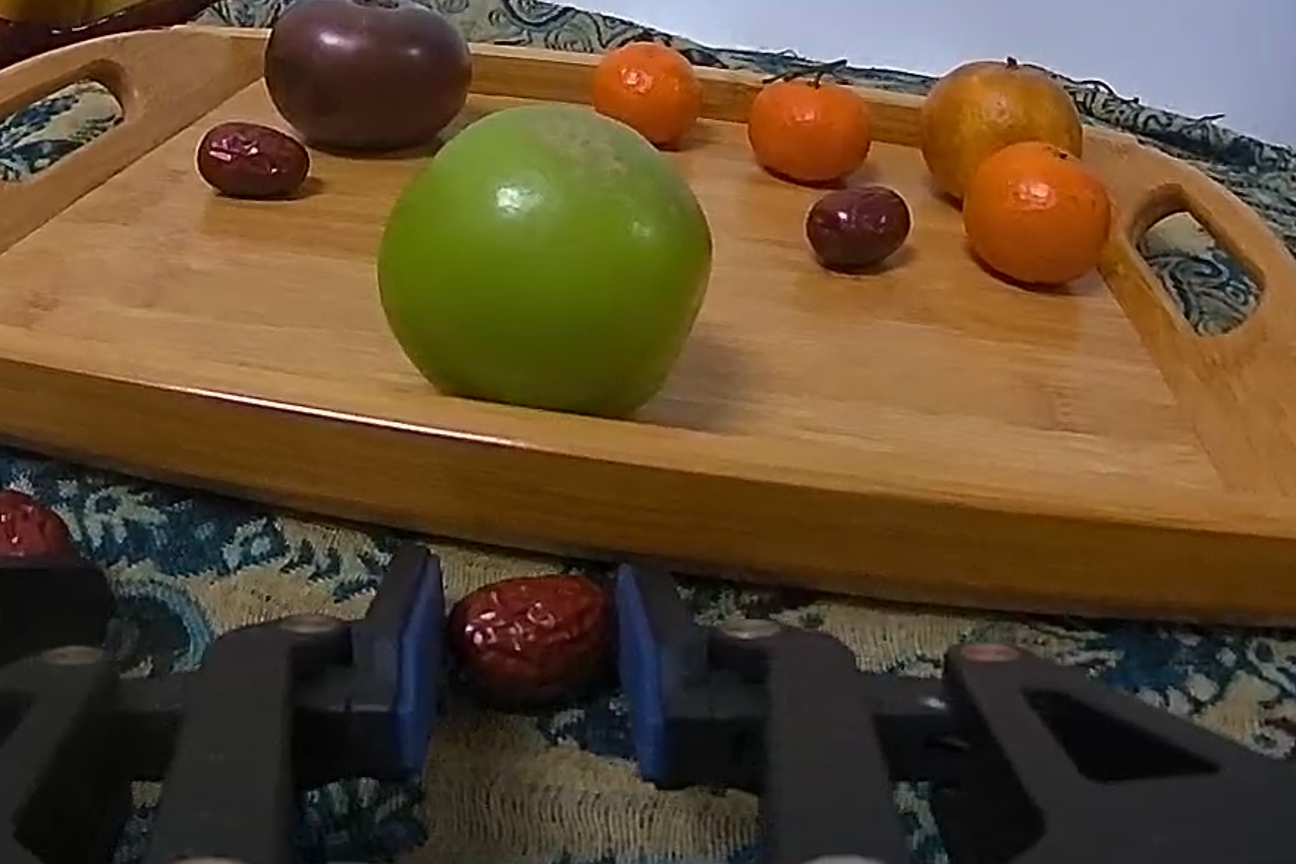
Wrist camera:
Q: Is the strip of image to the left of the wooden tray seen at <16, 292> narrower than the strip to its right?
A: yes
Q: Imagine showing someone this image flipped left-to-right; which object would they see farther right, the duller orange fruit seen at <1036, 213> or the apple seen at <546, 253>?
A: the apple
Q: Suppose a detector swapped the horizontal pixel positions of the apple and the duller orange fruit seen at <1036, 213>, with x growing rightward. Would the x-value it gives the apple be too small or too large?
A: too large
Q: Viewed in portrait after a clockwise quarter-turn, does the dark brown fruit seen at <360, 66> lie toward the bottom or top?
A: top
Q: Moving your eyes downward from the top of the picture, which do you hit first: the apple or the dark brown fruit seen at <360, 66>?
A: the dark brown fruit
